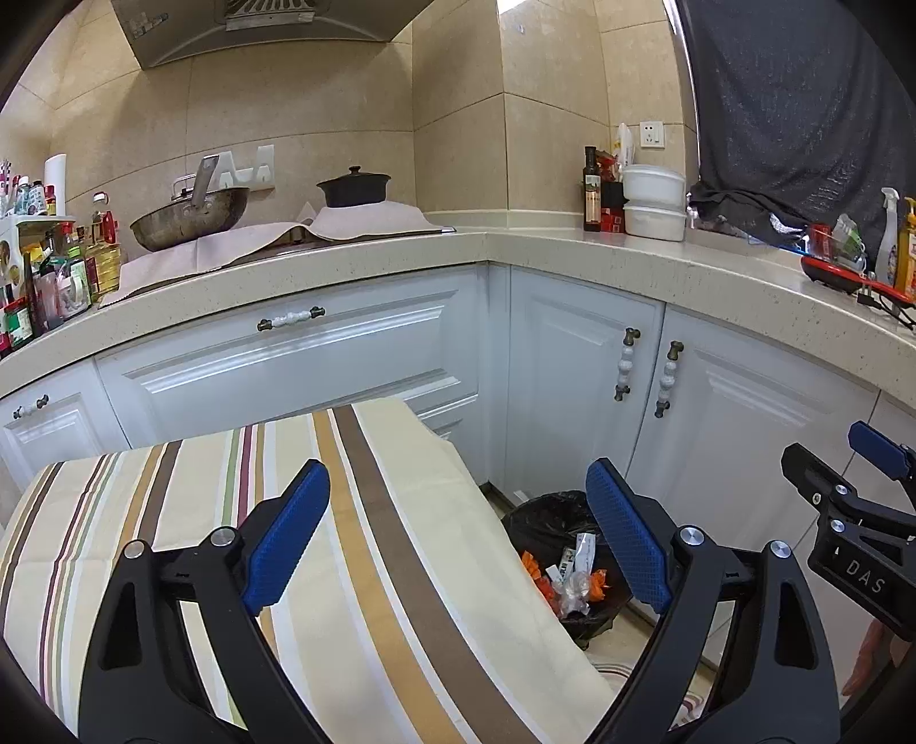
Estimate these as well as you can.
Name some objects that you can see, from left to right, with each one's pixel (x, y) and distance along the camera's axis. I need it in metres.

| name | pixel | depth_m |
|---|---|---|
| black cooking pot | [355, 188] | 0.746 |
| black trash bin | [542, 526] | 0.606 |
| dark glass bottle | [591, 171] | 0.762 |
| white plastic container | [645, 221] | 0.748 |
| white wall socket | [652, 133] | 0.762 |
| white plastic container | [659, 187] | 0.684 |

